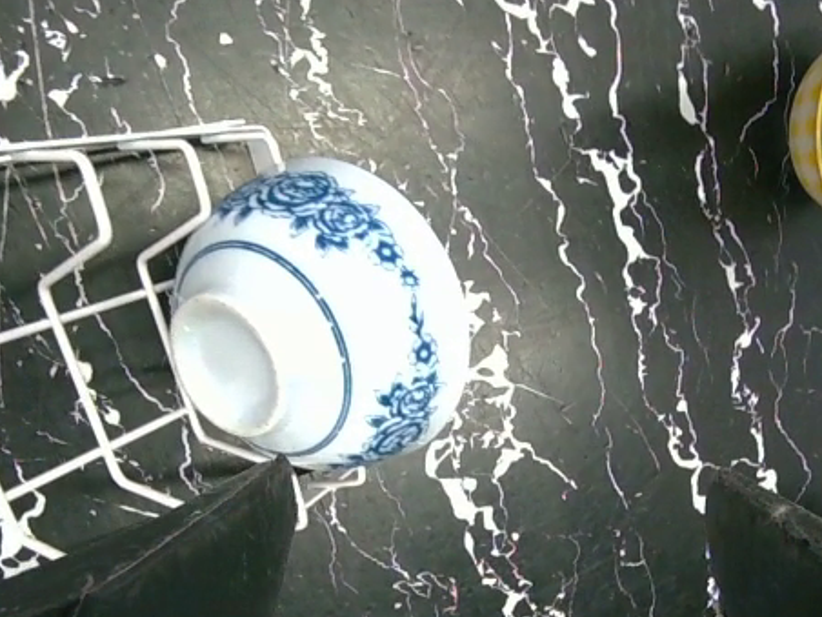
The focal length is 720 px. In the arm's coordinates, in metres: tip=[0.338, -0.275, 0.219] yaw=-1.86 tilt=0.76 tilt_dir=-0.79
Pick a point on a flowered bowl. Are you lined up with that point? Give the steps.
Flowered bowl: at (322, 323)
Going straight down, the gripper lands at: (385, 391)
Gap right in the image ≈ -0.018 m
Gap up in the image ≈ 0.023 m
Image right, in the arm's axes = (cos(yaw), sin(yaw)) = (cos(-1.86), sin(-1.86)) = (-0.285, -0.958)
Image up, in the arm's axes = (-sin(yaw), cos(yaw)) = (0.958, -0.285)
Move = gap right × image right + gap up × image up = -0.018 × (-0.285, -0.958) + 0.023 × (0.958, -0.285) = (0.027, 0.011) m
Target = tip + move = (0.338, -0.275) + (0.027, 0.011) = (0.365, -0.264) m
Length of the move = √(0.027² + 0.011²) = 0.029 m
Lined up (within 0.02 m)? 0.029 ≥ 0.02, so no
